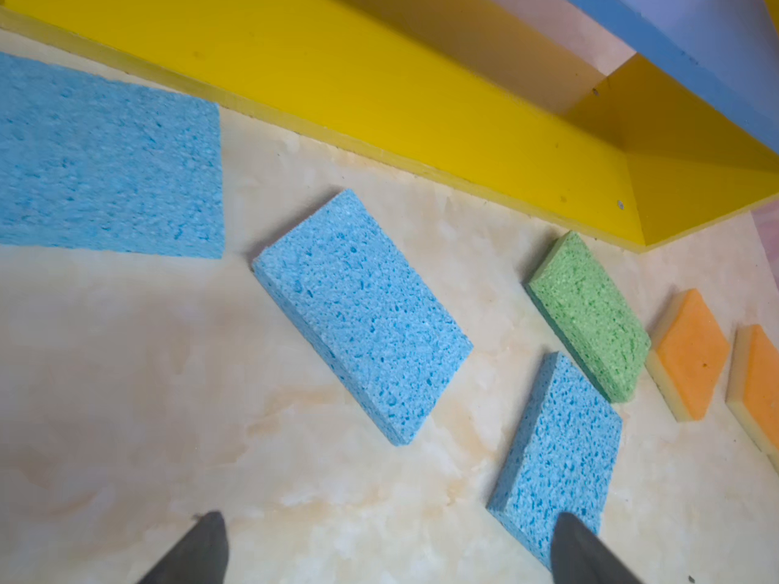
(1) In Hebrew reading order, which of the orange sponge at pixel (689,343) or the light blue sponge at pixel (558,467) would be read first?
Solution: The orange sponge
(2) Is less or more of the light blue sponge at pixel (558,467) found on the photo's right half than on its left half?
Solution: More
(3) If the robot collected items in top-down order as shown in the photo, which of the light blue sponge at pixel (558,467) or the green sponge at pixel (579,299) would be collected earlier?
Solution: The green sponge
(4) Would pushing the orange sponge at pixel (689,343) toward the gripper mean moving it leftward in the camera's view?
Solution: Yes
